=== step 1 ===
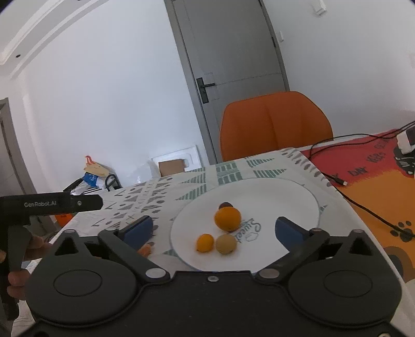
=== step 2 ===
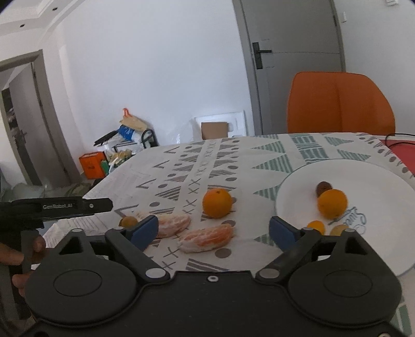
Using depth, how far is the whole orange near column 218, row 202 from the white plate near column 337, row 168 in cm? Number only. 19
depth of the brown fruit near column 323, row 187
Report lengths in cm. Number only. 23
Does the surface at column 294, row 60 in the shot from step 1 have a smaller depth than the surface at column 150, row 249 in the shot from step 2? No.
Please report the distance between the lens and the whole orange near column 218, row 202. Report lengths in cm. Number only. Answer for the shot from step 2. 25
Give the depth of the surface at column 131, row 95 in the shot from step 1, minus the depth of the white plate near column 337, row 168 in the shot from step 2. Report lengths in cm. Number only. 138
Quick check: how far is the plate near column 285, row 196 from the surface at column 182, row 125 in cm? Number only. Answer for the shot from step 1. 157
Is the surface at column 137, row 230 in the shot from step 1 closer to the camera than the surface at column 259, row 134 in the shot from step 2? Yes.
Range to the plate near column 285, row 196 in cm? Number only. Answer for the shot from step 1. 29
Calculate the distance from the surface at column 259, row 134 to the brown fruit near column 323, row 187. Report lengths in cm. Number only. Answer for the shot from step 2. 155
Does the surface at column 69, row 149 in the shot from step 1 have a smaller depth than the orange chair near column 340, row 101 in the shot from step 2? No.
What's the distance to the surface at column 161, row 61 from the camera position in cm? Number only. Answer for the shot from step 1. 152
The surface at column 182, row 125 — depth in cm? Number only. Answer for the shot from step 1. 174
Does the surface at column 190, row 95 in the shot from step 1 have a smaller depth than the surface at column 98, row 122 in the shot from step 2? Yes.
